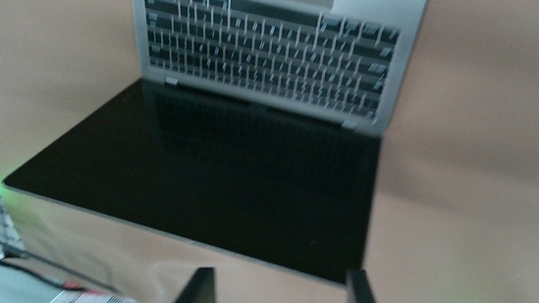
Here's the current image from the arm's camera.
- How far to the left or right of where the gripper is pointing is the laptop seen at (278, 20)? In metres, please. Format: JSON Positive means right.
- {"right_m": -0.017}
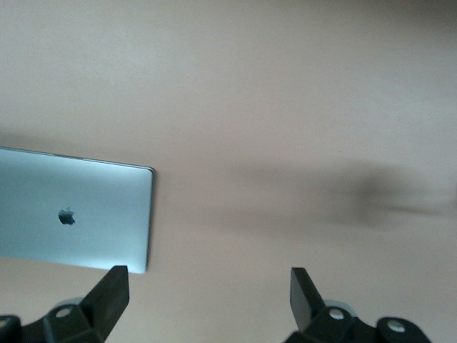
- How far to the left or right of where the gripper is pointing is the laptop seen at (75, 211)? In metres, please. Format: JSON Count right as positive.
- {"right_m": -0.271}
